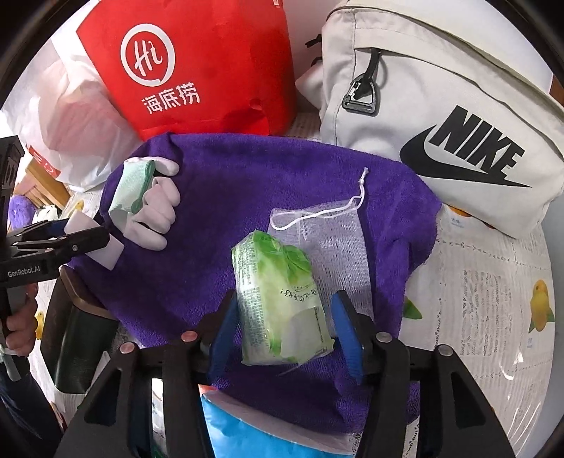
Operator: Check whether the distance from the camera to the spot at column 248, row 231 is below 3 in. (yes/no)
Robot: no
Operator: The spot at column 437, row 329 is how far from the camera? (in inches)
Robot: 5.1 in
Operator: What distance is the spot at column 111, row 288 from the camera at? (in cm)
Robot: 15.1 cm
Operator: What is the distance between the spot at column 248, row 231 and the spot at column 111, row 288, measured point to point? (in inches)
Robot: 5.7 in
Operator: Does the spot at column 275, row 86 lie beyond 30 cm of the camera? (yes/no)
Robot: no
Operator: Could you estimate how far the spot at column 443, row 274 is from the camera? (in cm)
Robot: 14.8 cm
